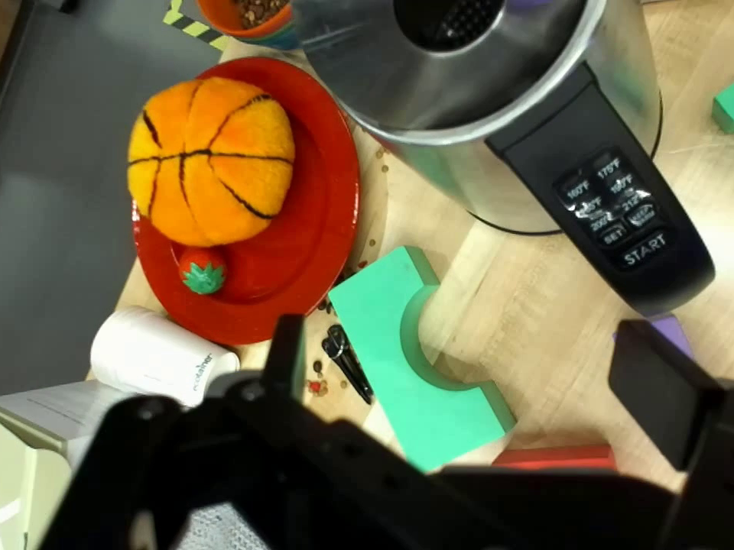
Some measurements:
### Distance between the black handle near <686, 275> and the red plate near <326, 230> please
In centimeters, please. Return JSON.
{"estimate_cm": 30.0}

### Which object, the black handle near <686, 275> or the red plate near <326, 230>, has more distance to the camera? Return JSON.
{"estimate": "red plate"}

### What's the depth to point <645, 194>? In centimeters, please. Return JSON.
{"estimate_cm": 19.9}

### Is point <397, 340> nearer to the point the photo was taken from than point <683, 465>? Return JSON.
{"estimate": false}

